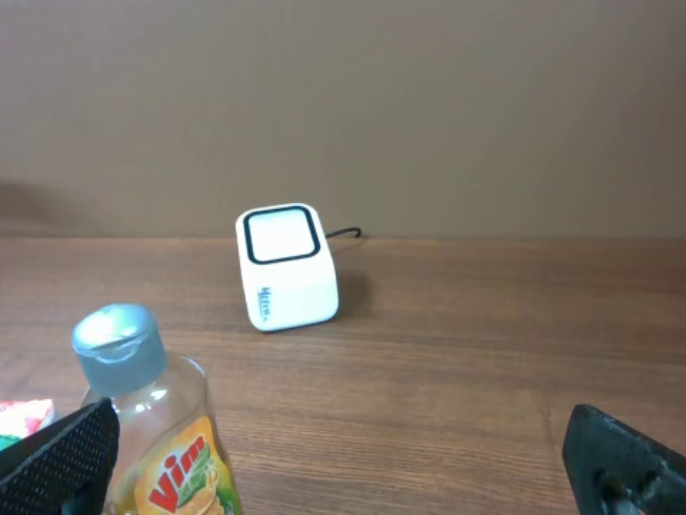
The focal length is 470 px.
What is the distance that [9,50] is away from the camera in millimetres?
618

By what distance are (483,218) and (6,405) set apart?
539mm

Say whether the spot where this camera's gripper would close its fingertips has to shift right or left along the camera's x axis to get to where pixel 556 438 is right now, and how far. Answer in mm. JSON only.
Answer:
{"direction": "right", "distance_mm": 146}

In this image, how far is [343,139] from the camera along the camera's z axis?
1.927ft

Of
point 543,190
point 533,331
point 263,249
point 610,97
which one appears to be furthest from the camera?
point 543,190

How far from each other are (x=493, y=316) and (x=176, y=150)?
469 mm

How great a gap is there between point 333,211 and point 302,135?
109 mm

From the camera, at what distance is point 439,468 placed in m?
0.300

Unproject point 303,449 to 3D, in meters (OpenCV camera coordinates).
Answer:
(-0.027, 0.134, 0.322)

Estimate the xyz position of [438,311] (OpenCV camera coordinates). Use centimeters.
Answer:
(9.6, 5.4, 46.6)

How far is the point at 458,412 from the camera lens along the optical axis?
13.45 inches

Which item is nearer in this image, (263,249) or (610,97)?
(263,249)

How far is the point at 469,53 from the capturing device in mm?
515

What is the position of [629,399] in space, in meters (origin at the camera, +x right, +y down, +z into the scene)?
(0.211, 0.105, 0.339)

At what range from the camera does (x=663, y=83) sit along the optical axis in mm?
492

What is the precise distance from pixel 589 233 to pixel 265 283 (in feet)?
1.361

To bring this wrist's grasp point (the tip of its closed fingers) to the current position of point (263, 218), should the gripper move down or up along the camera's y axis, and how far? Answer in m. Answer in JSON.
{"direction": "up", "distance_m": 0.077}

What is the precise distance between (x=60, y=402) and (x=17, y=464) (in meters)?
0.382

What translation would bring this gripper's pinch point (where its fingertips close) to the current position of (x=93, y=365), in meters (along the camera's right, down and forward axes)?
(-0.093, 0.006, 0.077)

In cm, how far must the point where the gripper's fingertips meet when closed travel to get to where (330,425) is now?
26.0

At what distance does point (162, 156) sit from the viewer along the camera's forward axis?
64.7cm

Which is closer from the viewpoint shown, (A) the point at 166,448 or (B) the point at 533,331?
(A) the point at 166,448

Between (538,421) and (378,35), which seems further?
(378,35)

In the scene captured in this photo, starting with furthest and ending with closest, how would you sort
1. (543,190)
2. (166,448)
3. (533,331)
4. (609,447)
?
(543,190)
(533,331)
(166,448)
(609,447)

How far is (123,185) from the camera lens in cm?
68.2

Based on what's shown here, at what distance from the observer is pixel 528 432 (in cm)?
32.0

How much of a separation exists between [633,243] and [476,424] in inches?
14.67
